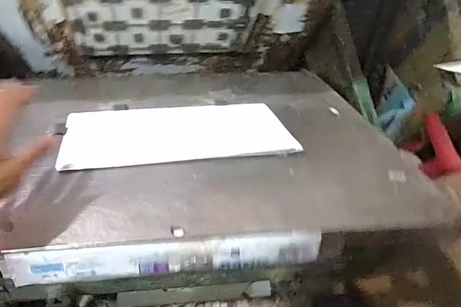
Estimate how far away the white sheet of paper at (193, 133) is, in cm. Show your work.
Edges: (56, 158), (296, 138)
Actual size ≈ 39.4 cm
Size in the image = √((296 - 56)² + (158 - 138)²) = 241 px
Focal length ≈ 350 px
Depth = focal length × actual size / size in the image = 350 × 39.4 / 241 = 57.2 cm
